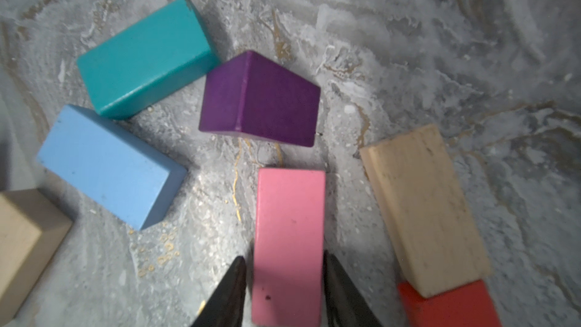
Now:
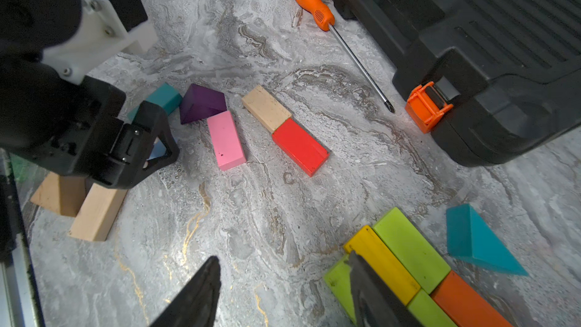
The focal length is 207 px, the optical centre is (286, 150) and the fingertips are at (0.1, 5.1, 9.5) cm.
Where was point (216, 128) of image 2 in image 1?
[278, 220]
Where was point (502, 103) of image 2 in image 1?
out of view
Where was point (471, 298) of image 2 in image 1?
out of view
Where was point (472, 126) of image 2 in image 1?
out of view
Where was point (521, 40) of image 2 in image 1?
out of view
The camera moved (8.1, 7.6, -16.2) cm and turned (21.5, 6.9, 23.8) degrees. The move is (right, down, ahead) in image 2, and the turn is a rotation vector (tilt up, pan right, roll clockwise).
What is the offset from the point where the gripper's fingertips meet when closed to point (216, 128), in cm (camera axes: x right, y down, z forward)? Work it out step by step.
Match in image 1: (278, 220)
Lens distortion: small
Without the rotation = (278, 220) rotated by (-21.5, -6.9, -23.8) degrees = (303, 325)
Shift in y = 325 - 128 = 197 px
Pixels from centre = 325 - 150 = 175 px
Depth = (focal length × move down - pixels from centre × move ahead) / shift = (207 × 7.6 - 175 × (-16.2)) / 197 = (1573.2 - (-2835)) / 197 = 4408.2 / 197 = 22.4 cm
Right of the camera ≈ -7.5 cm
Down from the camera ≈ -2.2 cm
From the fingertips = (right, down, depth) - fingertips = (-7.5, -2.2, 22.4) - (0.1, 5.1, 9.5) = (-7.6, -7.3, 12.9) cm
Between the fingers? no
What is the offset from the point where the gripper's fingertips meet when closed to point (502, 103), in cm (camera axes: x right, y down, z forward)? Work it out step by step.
Match in image 1: out of view, so can't triangulate
Estimated depth ≈ 16.1 cm
Right of the camera ≈ 16.9 cm
Down from the camera ≈ -3.4 cm
From the fingertips = (right, down, depth) - fingertips = (16.9, -3.4, 16.1) - (0.1, 5.1, 9.5) = (16.8, -8.5, 6.6) cm
Between the fingers? no
